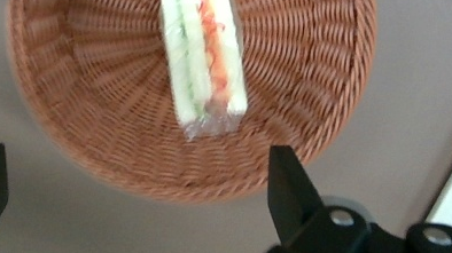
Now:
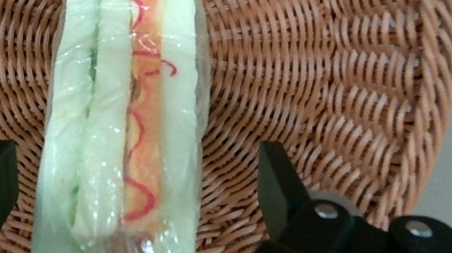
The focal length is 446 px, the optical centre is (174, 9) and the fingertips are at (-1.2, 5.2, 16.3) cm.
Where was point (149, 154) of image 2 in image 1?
[219, 65]
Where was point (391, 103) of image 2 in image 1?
[346, 29]
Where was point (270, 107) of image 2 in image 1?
[279, 45]
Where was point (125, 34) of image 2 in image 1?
[196, 14]
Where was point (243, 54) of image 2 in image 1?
[259, 15]
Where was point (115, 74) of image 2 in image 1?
[196, 34]
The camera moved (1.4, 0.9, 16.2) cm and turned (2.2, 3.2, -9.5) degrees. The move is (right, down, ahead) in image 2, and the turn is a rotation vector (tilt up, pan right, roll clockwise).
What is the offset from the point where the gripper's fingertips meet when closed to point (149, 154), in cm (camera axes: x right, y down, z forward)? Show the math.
Same point in image 1: (219, 65)
Lens distortion: small
Corrected for the turn = (219, 65) rotated by (-2.2, -3.2, 9.5) degrees = (183, 87)
Shift in y = 87 - 154 = -67 px
Pixels from centre = 87 - 9 = 78 px
Depth = (focal length · move down - pixels from centre · move ahead) / shift = (446 · 0.9 - 78 · 16.2) / (-67) = (401.4 - 1263.6) / (-67) = -862.2 / (-67) = 12.9 cm
Right of the camera = (x - centre x) · depth / focal length = (149 - 174) · 12.9 / 446 = -0.7 cm
Down from the camera = (y - centre y) · depth / focal length = (154 - 9) · 12.9 / 446 = 4.2 cm
Offset = (right, down, depth) - fingertips = (-0.7, 4.2, 12.9) - (-1.2, 5.2, 16.3) = (0.5, -1.0, -3.4) cm
Would the fingertips close on that exact spot? maybe
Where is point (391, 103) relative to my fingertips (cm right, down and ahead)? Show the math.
Same point in image 1: (346, 29)
Lens distortion: small
Corrected for the turn = (346, 29) rotated by (-2.2, -3.2, 9.5) degrees = (312, 71)
Shift in x = 312 - 391 = -79 px
Pixels from centre = 312 - 174 = 138 px
Depth = (focal length · move right - pixels from centre · move ahead) / shift = (446 · 1.4 - 138 · 16.2) / (-79) = (624.4 - 2235.6) / (-79) = -1611.2 / (-79) = 20.4 cm
Right of the camera = (x - centre x) · depth / focal length = (391 - 174) · 20.4 / 446 = 9.9 cm
Down from the camera = (y - centre y) · depth / focal length = (103 - 9) · 20.4 / 446 = 4.3 cm
Offset = (right, down, depth) - fingertips = (9.9, 4.3, 20.4) - (-1.2, 5.2, 16.3) = (11.1, -0.9, 4.1) cm
Would the fingertips close on that exact spot? no
